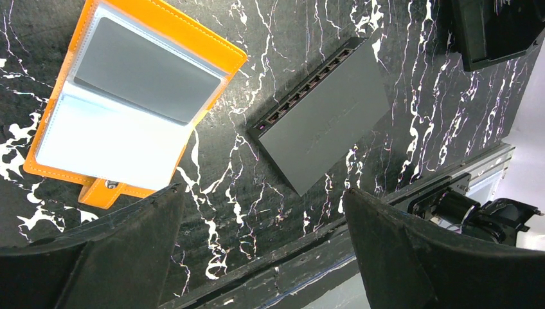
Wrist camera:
**I want to know how far the orange card holder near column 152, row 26 is from the camera.
1. 171 mm
2. 95 mm**
1

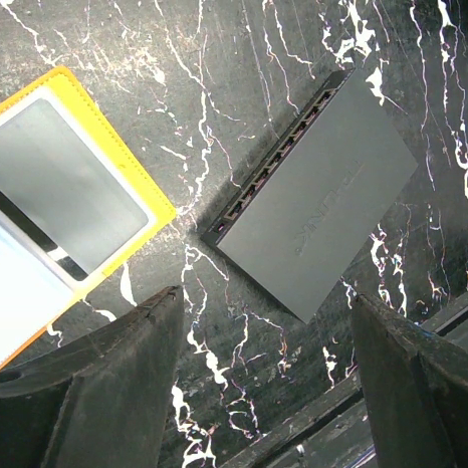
**I want to know how far the grey credit card is from the camera.
1. 357 mm
2. 221 mm**
2

